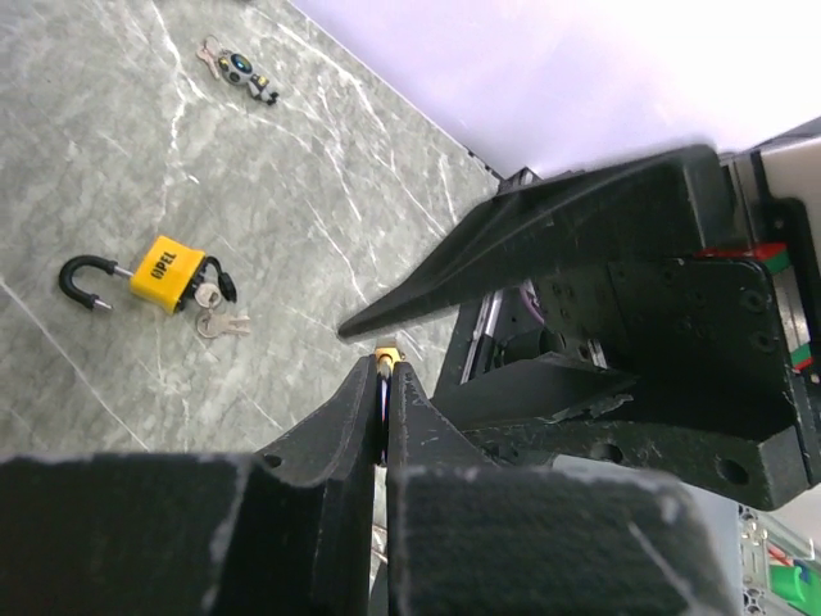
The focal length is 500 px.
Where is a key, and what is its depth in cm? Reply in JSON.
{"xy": [212, 326], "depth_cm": 38.1}
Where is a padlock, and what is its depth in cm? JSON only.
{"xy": [167, 279], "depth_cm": 34.9}
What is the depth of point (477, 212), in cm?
18.9
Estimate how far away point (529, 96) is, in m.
0.600
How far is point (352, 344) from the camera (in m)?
0.446
